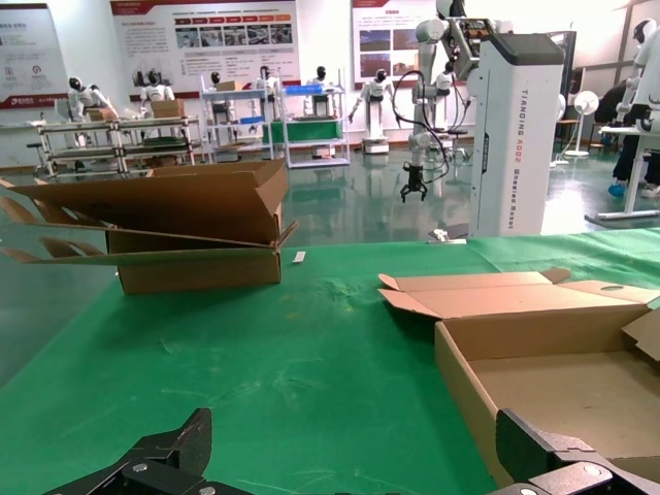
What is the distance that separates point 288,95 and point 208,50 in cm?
163.1

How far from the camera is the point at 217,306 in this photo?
23.27 inches

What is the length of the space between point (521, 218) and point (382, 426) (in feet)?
5.454

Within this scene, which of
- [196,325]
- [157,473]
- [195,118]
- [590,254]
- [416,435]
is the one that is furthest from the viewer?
[195,118]

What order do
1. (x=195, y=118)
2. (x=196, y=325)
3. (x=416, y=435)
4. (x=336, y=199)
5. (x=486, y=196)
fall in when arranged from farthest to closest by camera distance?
(x=195, y=118), (x=336, y=199), (x=486, y=196), (x=196, y=325), (x=416, y=435)

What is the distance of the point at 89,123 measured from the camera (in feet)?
15.417

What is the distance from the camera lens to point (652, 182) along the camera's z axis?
3.944 metres

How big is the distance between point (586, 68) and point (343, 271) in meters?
7.220

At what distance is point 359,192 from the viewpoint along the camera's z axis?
14.655 feet

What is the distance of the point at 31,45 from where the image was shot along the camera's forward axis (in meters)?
5.404

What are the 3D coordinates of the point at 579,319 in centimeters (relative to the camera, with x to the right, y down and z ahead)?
(27.0, 7.9, 42.9)

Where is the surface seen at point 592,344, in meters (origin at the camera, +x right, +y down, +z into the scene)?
(0.292, 0.109, 0.440)

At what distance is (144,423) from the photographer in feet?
1.256

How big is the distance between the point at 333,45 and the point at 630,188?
4515 millimetres

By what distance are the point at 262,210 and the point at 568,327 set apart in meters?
0.426

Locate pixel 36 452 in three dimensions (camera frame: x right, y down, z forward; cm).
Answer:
(-25.7, 18.3, 35.4)

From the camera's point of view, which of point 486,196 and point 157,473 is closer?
point 157,473

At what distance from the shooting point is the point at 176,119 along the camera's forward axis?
15.607ft

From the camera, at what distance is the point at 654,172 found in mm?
3842

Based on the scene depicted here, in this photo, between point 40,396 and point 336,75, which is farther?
point 336,75

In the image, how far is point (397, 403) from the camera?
1.284 feet

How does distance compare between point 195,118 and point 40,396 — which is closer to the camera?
point 40,396

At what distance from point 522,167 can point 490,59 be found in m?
0.485
